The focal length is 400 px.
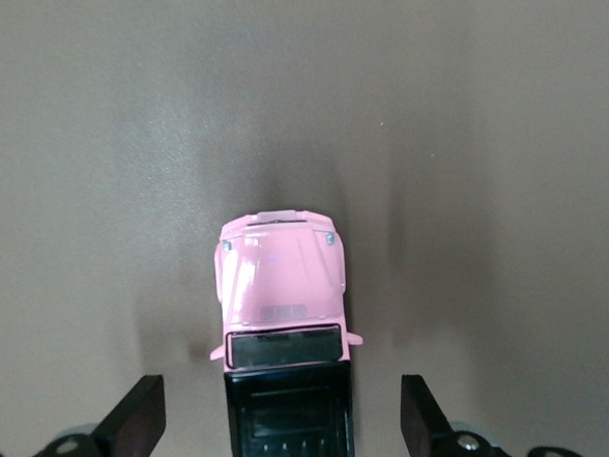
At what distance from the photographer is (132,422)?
12.4 centimetres

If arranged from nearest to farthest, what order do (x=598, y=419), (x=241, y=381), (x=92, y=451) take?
1. (x=92, y=451)
2. (x=241, y=381)
3. (x=598, y=419)

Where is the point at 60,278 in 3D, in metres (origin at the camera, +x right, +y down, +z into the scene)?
(-0.102, 0.021, 0.168)

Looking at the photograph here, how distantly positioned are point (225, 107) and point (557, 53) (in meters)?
0.148

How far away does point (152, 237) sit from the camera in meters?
0.170

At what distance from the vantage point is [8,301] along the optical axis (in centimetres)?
16.7

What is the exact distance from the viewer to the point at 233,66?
0.548ft

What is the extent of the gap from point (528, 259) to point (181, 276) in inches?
6.14

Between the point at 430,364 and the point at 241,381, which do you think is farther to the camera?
the point at 430,364

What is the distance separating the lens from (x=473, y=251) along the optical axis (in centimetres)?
18.0

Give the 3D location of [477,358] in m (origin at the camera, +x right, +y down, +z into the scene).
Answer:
(0.080, 0.060, 0.184)

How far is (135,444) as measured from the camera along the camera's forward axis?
12.7 cm

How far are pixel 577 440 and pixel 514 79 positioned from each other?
174 mm

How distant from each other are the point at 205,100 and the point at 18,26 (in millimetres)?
78

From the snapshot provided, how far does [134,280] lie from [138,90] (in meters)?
0.079

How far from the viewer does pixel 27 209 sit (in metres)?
0.165

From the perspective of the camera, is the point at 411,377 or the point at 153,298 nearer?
the point at 411,377

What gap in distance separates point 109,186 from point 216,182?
1.74 inches

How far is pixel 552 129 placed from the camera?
0.586 ft

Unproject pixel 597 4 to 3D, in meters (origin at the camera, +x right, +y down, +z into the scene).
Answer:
(0.129, -0.099, 0.176)

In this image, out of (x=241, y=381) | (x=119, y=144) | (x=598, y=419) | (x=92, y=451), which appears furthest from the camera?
(x=598, y=419)

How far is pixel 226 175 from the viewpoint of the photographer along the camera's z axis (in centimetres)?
17.0
